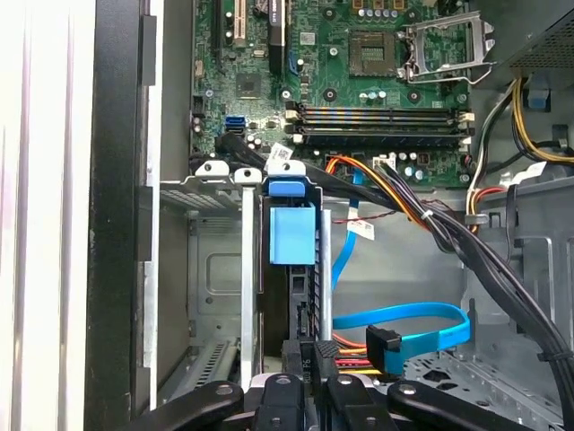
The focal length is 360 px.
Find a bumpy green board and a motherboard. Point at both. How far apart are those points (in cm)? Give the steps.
Bumpy green board: at (316, 31), depth ≈ 31.5 cm
Motherboard: at (303, 76), depth ≈ 30.9 cm
Difference in the image plane ≈ 4.4 cm
Depth difference = 31.5 - 30.9 = 0.6 cm
Straight-line distance = √(difference in the image plane² + depth difference²) = √(4.4² + 0.6²) = 4.4 cm
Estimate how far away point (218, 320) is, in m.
0.310
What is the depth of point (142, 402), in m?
0.146
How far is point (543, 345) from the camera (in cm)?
19.3
